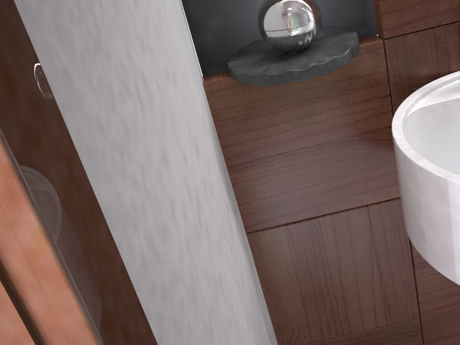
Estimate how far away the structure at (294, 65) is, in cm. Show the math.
Opposite edges: (228, 70), (359, 46)
Actual size ≈ 22.3 cm
Size in pixels = sqrt((359 - 228)^2 + (70 - 46)^2) = 133 px
Focal length ≈ 520 px
Depth = focal length * actual size / size in pixels = 520 * 22.3 / 133 = 87.2 cm
